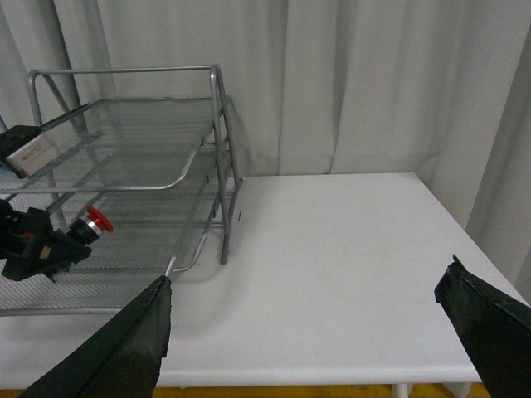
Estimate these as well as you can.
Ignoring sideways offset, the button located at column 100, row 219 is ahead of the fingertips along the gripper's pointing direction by 23.1 cm.
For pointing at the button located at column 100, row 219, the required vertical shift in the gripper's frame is down.
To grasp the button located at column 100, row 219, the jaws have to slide left.
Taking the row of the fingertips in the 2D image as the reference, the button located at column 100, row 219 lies above it.
